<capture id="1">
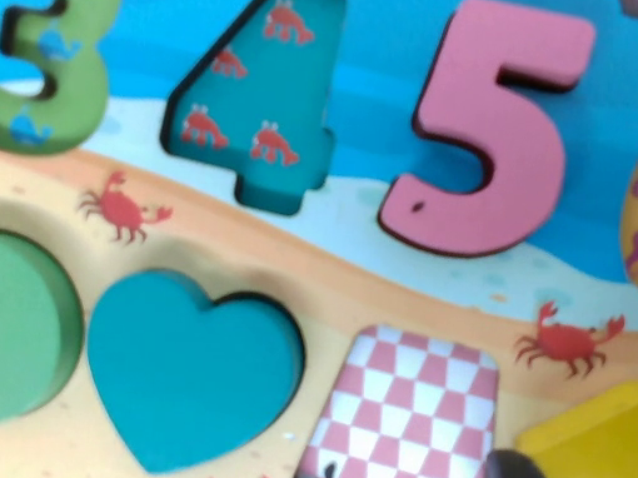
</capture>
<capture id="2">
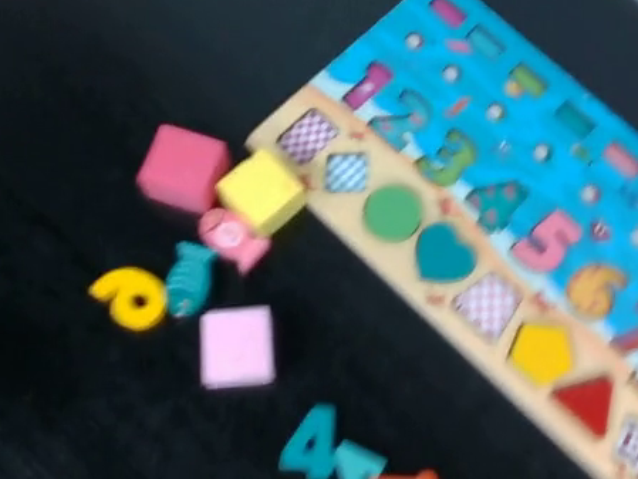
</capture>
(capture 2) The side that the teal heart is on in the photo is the right.
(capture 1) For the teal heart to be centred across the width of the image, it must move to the right.
